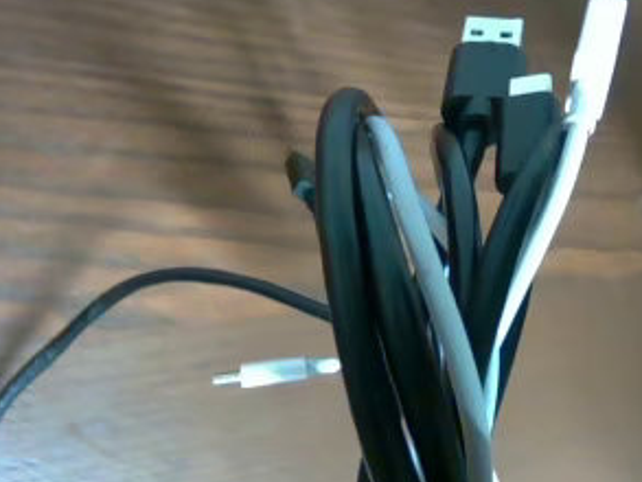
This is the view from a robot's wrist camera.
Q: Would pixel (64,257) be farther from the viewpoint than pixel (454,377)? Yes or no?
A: Yes.
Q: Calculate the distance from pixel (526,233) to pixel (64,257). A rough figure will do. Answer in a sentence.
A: The real-world distance between pixel (526,233) and pixel (64,257) is approximately 20 centimetres.
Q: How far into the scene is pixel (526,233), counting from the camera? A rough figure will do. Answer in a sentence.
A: Judging by eye, pixel (526,233) is 10 centimetres from the camera.
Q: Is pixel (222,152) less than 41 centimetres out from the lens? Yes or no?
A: Yes.
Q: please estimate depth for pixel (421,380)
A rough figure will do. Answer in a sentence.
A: The distance between the lens and pixel (421,380) is 9 centimetres.
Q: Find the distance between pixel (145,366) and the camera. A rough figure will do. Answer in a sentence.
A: In camera coordinates, pixel (145,366) has a depth of 27 centimetres.
